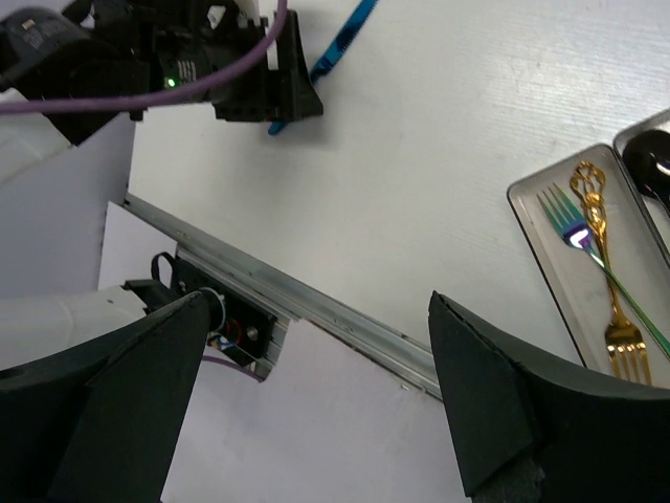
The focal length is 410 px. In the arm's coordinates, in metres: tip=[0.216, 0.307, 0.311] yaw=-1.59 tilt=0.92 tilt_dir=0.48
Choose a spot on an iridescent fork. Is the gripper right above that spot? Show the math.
Iridescent fork: pixel (571, 225)
Going straight down, the gripper lands at: (490, 247)
Error right in the picture ≈ 0.068 m
Error up in the picture ≈ 0.023 m
Picture right, in the arm's axes = (cos(yaw), sin(yaw)) = (cos(-1.59), sin(-1.59)) = (-0.019, -1.000)
Picture up, in the arm's axes = (-sin(yaw), cos(yaw)) = (1.000, -0.019)
Move = error right * picture right + error up * picture up = 0.068 * (-0.019, -1.000) + 0.023 * (1.000, -0.019) = (0.022, -0.068) m
Target = tip + move = (0.216, 0.307) + (0.022, -0.068) = (0.238, 0.239) m
Length of the move = sqrt(0.022^2 + (-0.068)^2) = 0.071 m
Lined up (within 0.02 m)? 0.071 >= 0.02, so no
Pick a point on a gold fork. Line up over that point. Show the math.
Gold fork: pixel (618, 335)
Going straight down, the gripper lands at: (490, 247)
Error right in the picture ≈ 0.109 m
Error up in the picture ≈ -0.071 m
Picture right, in the arm's axes = (cos(yaw), sin(yaw)) = (cos(-1.59), sin(-1.59)) = (-0.019, -1.000)
Picture up, in the arm's axes = (-sin(yaw), cos(yaw)) = (1.000, -0.019)
Move = error right * picture right + error up * picture up = 0.109 * (-0.019, -1.000) + (-0.071) * (1.000, -0.019) = (-0.073, -0.108) m
Target = tip + move = (0.216, 0.307) + (-0.073, -0.108) = (0.143, 0.199) m
Length of the move = sqrt((-0.073)^2 + (-0.108)^2) = 0.130 m
Lined up before moving (within 0.02 m)? 0.130 >= 0.02, so no
